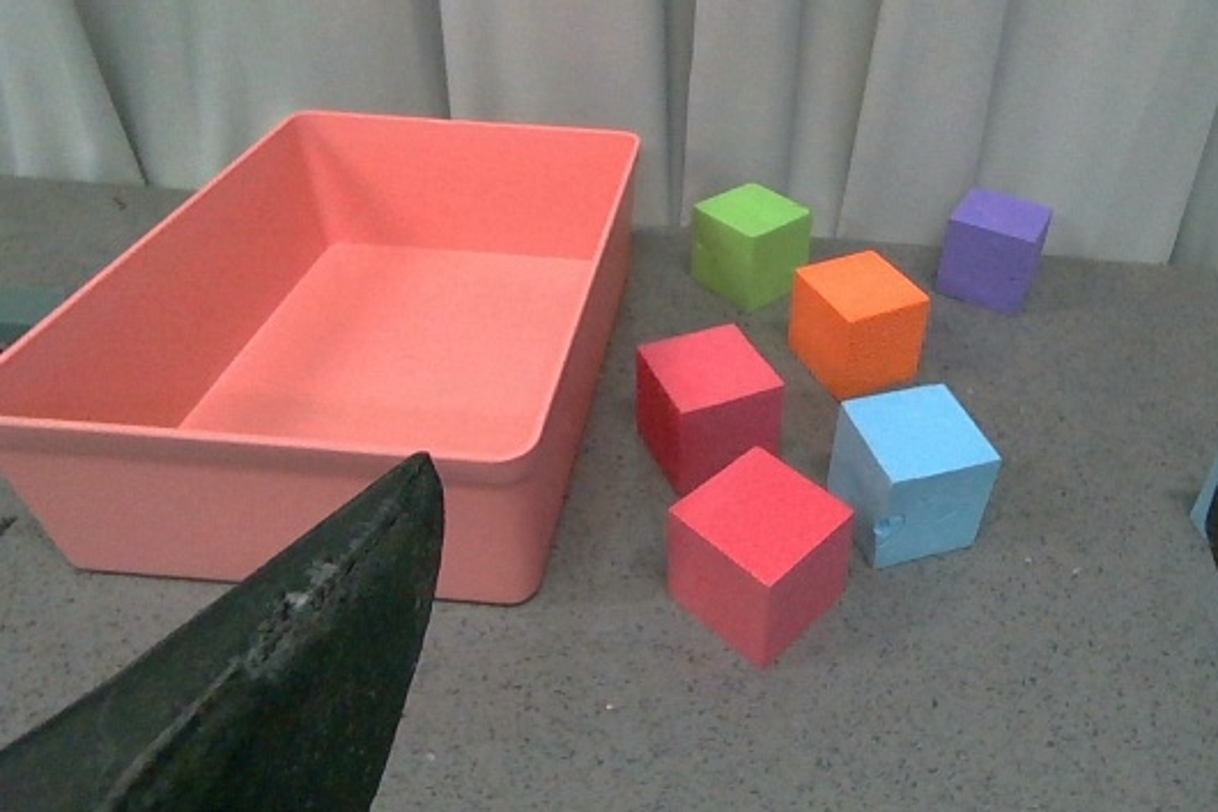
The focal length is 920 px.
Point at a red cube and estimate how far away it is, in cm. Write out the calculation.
Position in the image: (759, 537)
Endpoints: (697, 488), (822, 613)
Apparent size = √((822 - 697)² + (613 - 488)²) = 177 px
Physical size ≈ 8.1 cm
Distance from the camera = focal length · physical size / apparent size = 920 · 8.1 / 177 = 42.1 cm
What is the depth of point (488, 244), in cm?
67.9
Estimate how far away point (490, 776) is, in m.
0.353
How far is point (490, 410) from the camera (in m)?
0.533
